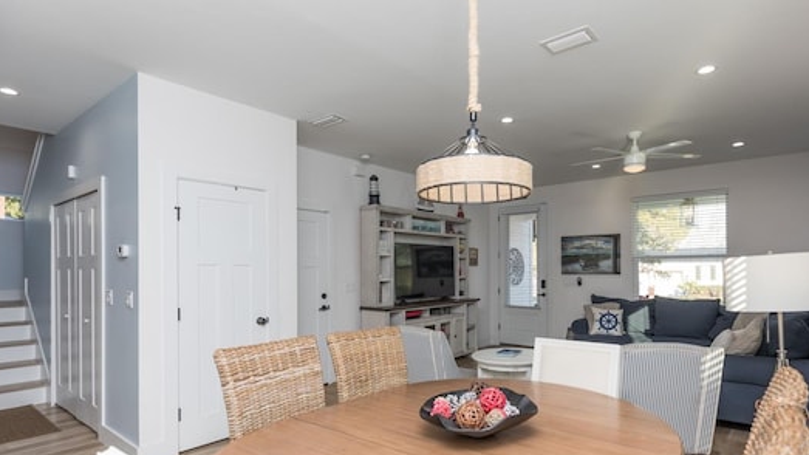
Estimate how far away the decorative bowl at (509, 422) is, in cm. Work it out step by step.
Endpoints: (420, 417), (538, 410)
Real size: about 37.2 cm
Apparent size = sqrt((538 - 420)^2 + (417 - 410)^2) = 118 px
Focal length: about 470 px
Depth = focal length * real size / apparent size = 470 * 37.2 / 118 = 148.2 cm
